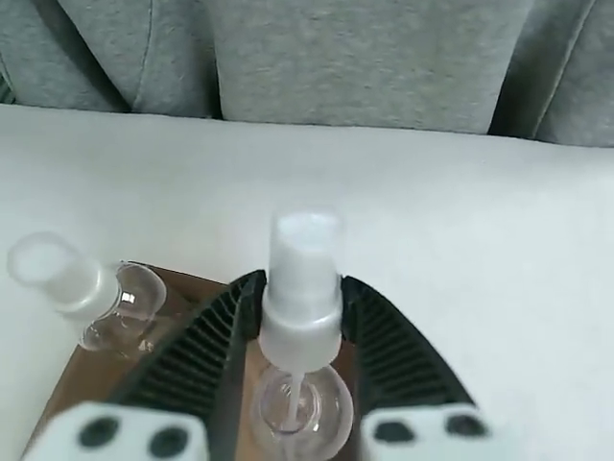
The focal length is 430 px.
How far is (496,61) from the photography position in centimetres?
26.1

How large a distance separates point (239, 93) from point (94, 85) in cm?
13.9

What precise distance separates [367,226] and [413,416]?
214 mm

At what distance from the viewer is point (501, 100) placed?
1.064ft

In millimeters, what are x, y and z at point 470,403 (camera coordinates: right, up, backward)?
(29, -33, -82)

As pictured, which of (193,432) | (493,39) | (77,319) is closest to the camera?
(193,432)

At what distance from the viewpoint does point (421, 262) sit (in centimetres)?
27.5

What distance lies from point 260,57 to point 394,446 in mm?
261

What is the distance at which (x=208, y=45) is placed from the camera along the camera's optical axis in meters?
0.31

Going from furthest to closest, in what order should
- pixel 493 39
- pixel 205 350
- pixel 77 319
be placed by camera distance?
pixel 493 39 > pixel 77 319 > pixel 205 350

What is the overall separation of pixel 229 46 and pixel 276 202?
0.10 metres

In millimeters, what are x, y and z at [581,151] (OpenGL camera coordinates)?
(184, 55, -301)

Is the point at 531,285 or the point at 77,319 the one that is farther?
the point at 531,285

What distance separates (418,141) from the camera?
0.31 m

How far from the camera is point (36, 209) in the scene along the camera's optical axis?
1.036ft

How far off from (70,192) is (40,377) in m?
0.13

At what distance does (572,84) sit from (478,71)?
0.223ft

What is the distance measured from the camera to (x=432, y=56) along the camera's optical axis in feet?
0.85

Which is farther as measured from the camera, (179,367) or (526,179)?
(526,179)

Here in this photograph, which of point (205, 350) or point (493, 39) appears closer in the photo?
point (205, 350)

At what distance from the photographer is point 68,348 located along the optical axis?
0.888 ft

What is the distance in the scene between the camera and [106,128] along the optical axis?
34.4 centimetres

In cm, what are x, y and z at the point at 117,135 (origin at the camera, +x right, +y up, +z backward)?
(-15.5, 7.4, -33.9)
